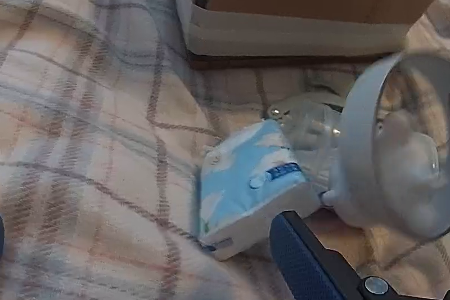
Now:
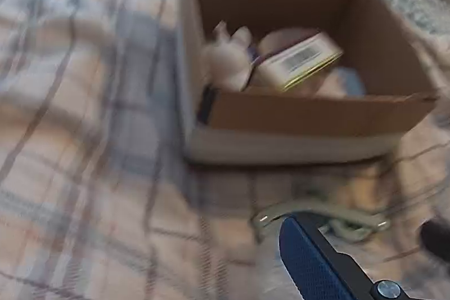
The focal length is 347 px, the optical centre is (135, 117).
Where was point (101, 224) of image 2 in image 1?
[102, 112]
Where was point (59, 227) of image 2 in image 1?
[56, 111]
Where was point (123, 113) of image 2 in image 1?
[118, 12]
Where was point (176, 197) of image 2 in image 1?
[181, 87]
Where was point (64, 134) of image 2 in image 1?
[58, 32]
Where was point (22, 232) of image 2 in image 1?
[15, 119]
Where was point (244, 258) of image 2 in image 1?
hidden
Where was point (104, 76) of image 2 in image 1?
out of view
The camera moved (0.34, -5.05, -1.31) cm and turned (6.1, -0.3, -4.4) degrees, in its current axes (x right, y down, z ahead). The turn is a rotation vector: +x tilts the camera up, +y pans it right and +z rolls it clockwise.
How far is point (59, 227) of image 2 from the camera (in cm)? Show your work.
Match in image 1: (56, 111)
Lens distortion: too large to triangulate
Estimated depth ≈ 18.8 cm
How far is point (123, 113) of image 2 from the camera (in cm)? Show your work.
Match in image 1: (118, 12)
Lens distortion: small
With the camera's turn undone = (118, 12) rotated by (-6.1, 0.3, 4.4) degrees = (127, 50)
Shift in y = 50 − 113 = -63 px
Pixels from centre = 50 − 117 = -67 px
Depth = (focal length × move down − pixels from centre × move ahead) / shift = (347 × (-5.05) − (-67) × (-1.31)) / (-63) = (-1752.35 − 87.77) / (-63) = -1840.12 / (-63) = 29.2 cm
